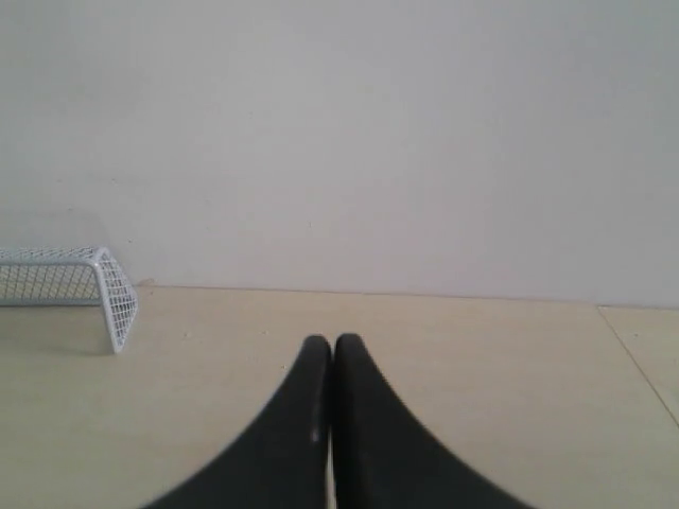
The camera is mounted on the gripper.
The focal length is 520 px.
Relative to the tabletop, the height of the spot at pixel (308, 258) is 5.2 cm.
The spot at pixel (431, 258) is 6.0 cm above the tabletop.
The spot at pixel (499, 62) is 30.2 cm above the tabletop.
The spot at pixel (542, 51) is 31.3 cm above the tabletop.
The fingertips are 32.6 cm off the tabletop.
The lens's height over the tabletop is 41.4 cm.
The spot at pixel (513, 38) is 32.5 cm above the tabletop.
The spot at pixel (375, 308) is 0.0 cm above the tabletop.
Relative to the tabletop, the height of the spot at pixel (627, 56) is 31.2 cm.
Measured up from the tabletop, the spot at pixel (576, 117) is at 24.8 cm.
